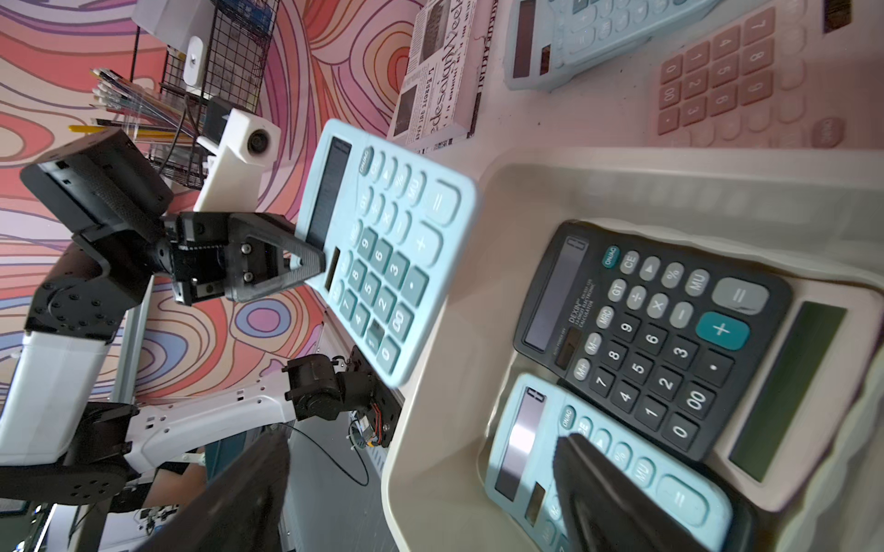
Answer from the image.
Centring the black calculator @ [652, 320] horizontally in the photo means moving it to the left.
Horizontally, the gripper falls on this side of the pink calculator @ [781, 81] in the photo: left
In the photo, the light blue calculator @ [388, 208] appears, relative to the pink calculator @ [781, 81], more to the left.
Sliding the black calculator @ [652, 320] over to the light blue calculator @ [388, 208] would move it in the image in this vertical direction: up.
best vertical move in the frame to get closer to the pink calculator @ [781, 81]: up
